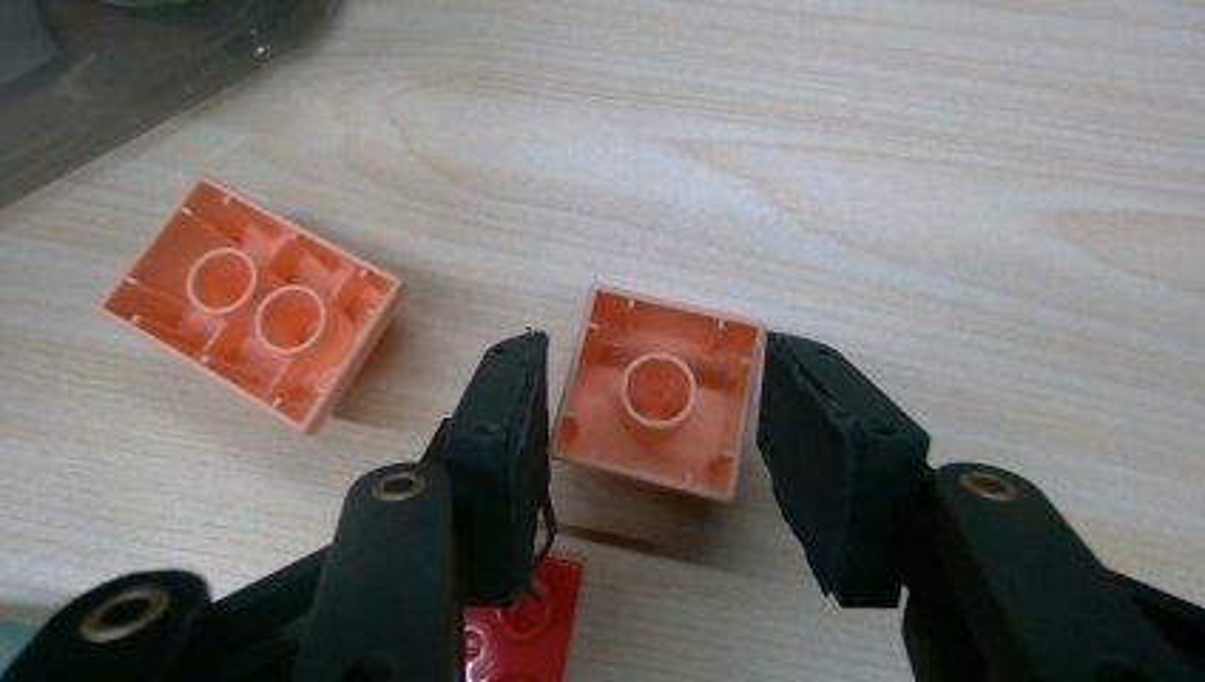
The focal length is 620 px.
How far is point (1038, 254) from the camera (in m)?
0.136
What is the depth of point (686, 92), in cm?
14.9
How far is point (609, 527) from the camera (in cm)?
12.3
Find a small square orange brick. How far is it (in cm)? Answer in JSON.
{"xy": [655, 387], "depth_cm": 10.1}
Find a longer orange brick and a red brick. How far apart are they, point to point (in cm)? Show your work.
Longer orange brick: pixel (254, 302), depth ~ 11.6 cm
Red brick: pixel (532, 626), depth ~ 9.9 cm
Offset in the image plane ~ 7.6 cm
Depth offset = 11.6 - 9.9 = 1.7 cm
Distance = sqrt(offset in the image plane**2 + depth offset**2) = sqrt(7.6**2 + 1.7**2) = 7.8 cm
